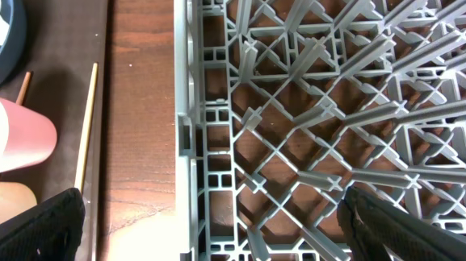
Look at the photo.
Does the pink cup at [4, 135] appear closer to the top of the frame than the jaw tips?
yes
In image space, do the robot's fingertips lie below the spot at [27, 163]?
yes
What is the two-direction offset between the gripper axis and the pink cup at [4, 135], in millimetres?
166 left / 32 down
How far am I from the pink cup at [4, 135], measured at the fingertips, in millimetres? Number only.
203
